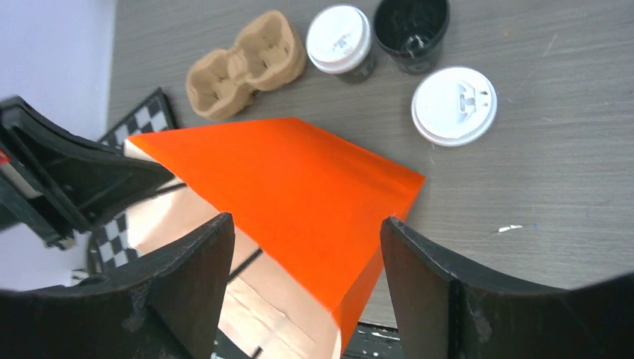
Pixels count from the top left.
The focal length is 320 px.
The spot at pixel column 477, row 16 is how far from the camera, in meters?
0.447 m.
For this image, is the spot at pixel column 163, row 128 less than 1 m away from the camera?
Yep.
